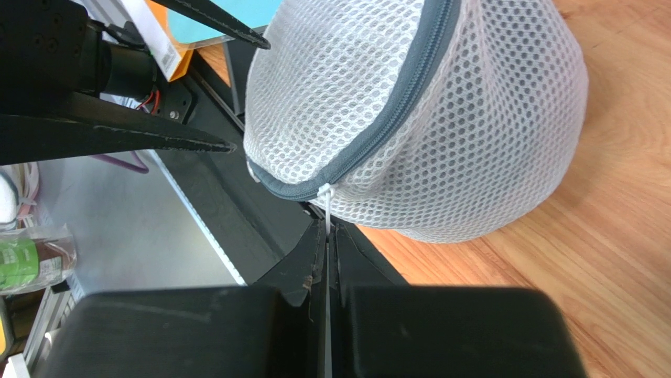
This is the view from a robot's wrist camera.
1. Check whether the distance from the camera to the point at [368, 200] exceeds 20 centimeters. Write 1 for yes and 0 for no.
0
